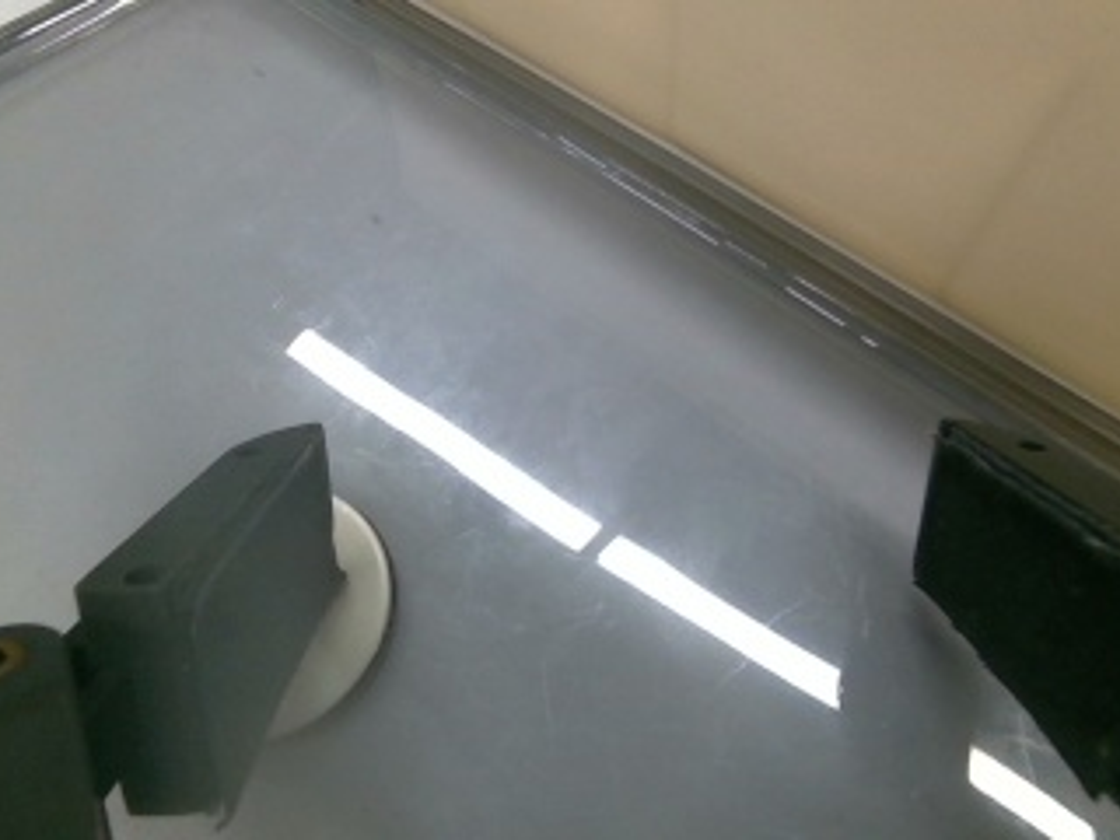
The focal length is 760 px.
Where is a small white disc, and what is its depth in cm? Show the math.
Position in the image: (351, 607)
Endpoints: (317, 719), (371, 527)
Span in the image = √((371 − 317)² + (719 − 527)²) = 199 px
Real span ≈ 2.6 cm
Depth = focal length × real span ÷ span in the image = 760 × 2.6 ÷ 199 = 9.9 cm
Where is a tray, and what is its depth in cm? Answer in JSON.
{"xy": [169, 225], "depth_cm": 14.4}
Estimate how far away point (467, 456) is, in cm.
11.8
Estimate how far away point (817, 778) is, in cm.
9.5
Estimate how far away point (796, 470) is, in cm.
11.5
